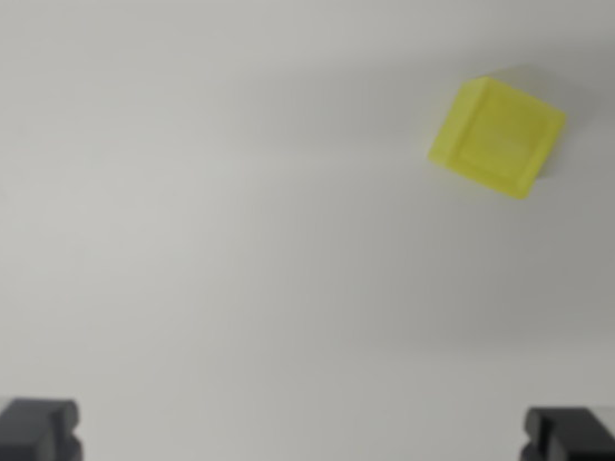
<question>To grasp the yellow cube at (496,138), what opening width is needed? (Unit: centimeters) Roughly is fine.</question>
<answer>6 cm</answer>
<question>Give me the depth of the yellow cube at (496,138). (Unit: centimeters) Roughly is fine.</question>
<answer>33 cm</answer>
